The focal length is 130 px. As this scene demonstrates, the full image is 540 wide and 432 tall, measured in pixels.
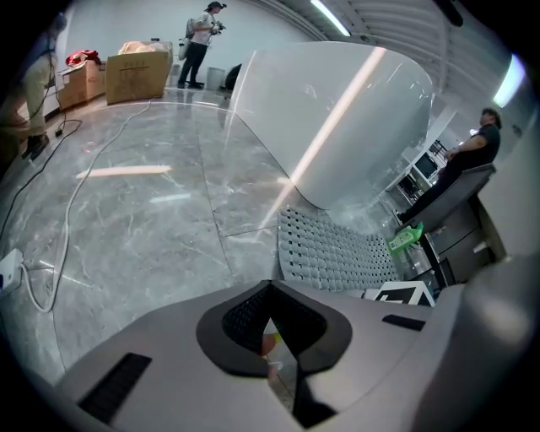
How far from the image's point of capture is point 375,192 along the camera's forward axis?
0.685 meters

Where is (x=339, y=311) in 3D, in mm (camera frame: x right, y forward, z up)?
(38, 55, -52)

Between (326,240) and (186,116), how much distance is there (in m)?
1.004

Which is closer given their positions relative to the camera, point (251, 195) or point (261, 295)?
point (261, 295)

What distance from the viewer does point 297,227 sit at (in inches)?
14.48

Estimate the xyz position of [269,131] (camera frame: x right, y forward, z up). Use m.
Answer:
(0.004, 0.605, 0.457)

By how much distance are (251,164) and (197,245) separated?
1.260 ft

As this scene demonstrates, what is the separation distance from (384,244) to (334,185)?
434 millimetres

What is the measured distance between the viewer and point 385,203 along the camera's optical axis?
4.252 ft

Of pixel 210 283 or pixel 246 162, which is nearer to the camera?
pixel 210 283

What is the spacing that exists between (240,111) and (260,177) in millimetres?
868

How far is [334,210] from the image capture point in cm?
53.6

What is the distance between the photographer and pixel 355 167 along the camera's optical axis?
34.6 cm

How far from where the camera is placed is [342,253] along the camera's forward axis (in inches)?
15.08

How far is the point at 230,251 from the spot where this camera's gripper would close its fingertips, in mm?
169

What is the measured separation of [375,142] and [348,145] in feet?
0.269

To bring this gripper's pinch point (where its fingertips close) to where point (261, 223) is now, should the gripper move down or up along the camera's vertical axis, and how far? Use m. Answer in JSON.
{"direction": "up", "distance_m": 0.037}

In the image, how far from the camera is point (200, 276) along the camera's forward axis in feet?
0.662

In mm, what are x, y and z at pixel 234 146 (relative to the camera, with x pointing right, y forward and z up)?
(-157, 537, 327)

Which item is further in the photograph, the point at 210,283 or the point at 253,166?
the point at 253,166

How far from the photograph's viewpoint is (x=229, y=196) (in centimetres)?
34.3

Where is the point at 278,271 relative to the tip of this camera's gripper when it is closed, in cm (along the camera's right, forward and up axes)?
(1.2, 15.8, -6.7)

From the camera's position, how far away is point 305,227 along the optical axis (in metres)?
0.382

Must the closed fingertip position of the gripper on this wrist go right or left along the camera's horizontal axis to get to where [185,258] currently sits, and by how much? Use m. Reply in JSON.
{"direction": "left", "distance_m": 0.164}

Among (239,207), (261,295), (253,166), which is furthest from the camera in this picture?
(253,166)

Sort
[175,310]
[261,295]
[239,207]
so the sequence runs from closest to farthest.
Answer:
[175,310] → [261,295] → [239,207]

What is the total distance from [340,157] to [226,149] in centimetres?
43.9
